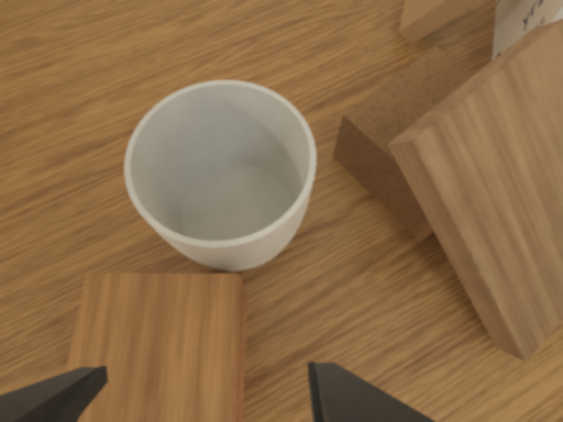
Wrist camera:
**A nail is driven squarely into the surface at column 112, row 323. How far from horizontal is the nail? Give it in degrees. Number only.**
90

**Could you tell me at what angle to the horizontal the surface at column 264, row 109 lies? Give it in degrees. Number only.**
89

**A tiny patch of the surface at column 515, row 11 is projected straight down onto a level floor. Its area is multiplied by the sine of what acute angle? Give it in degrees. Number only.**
0

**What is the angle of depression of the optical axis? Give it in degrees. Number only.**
68

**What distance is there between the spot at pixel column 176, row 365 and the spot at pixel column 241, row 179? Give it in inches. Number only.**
5

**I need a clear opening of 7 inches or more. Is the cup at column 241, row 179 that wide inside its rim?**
No

